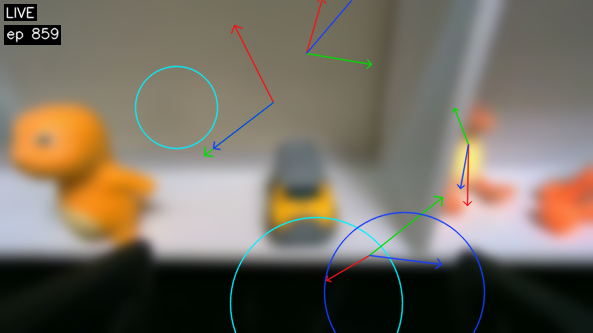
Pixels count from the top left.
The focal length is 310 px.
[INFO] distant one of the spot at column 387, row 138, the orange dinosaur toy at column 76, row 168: spot at column 387, row 138
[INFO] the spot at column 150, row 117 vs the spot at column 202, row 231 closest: spot at column 202, row 231
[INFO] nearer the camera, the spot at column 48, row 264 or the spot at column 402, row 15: spot at column 402, row 15
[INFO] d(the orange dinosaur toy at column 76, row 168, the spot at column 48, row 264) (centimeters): 24.2
